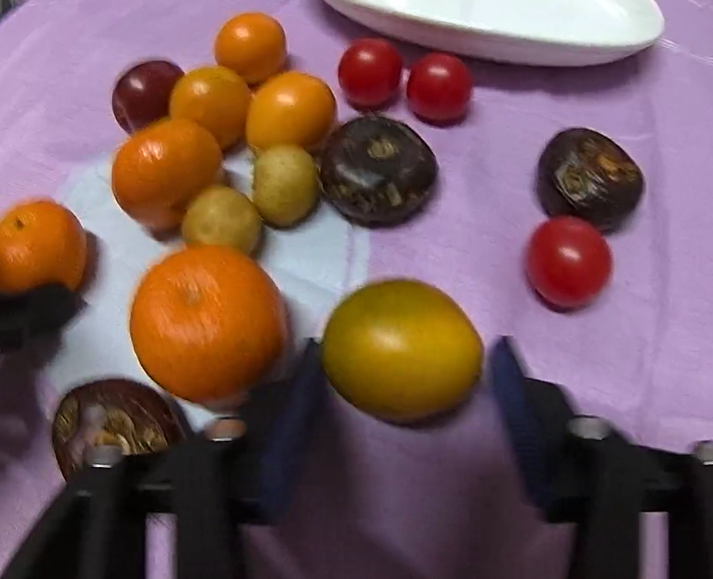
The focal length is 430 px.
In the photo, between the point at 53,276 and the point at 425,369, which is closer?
the point at 425,369

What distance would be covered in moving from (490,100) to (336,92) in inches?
2.95

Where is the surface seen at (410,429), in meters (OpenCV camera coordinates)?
(0.015, 0.041, 0.118)

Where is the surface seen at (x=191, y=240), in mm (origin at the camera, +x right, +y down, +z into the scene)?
(-55, -15, 134)

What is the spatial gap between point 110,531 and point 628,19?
35.9cm

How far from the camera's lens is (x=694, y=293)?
0.414 feet

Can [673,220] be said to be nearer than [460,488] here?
No

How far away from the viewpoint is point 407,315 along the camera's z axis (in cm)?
10.2

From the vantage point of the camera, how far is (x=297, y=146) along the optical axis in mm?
146

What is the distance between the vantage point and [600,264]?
0.116 meters

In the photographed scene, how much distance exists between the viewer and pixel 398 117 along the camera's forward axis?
17.9cm

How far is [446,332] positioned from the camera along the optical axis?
101mm

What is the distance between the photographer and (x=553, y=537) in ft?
0.319

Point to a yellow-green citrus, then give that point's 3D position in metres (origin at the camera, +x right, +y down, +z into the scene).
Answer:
[401, 349], at (0.010, 0.014, 0.099)

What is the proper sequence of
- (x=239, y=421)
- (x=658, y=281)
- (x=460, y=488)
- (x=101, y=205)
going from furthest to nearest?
(x=101, y=205) → (x=658, y=281) → (x=460, y=488) → (x=239, y=421)

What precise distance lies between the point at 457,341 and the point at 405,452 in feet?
0.124

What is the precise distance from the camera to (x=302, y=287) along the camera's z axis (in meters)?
0.142

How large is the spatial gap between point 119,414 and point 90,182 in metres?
0.125
